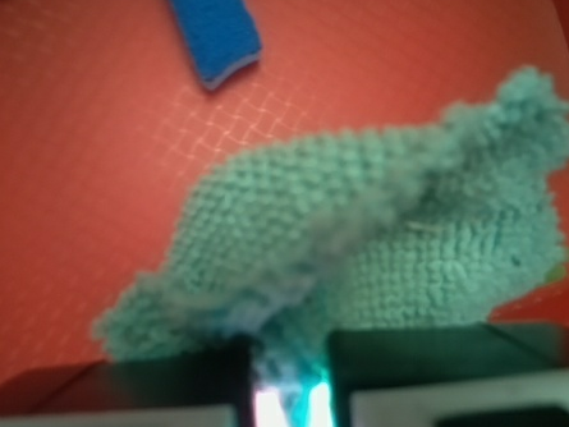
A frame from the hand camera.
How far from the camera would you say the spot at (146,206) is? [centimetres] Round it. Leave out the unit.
18
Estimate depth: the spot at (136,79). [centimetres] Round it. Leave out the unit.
18
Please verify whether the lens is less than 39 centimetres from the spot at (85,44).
yes
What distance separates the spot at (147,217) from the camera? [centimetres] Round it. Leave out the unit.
18
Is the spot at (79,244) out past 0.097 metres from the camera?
yes
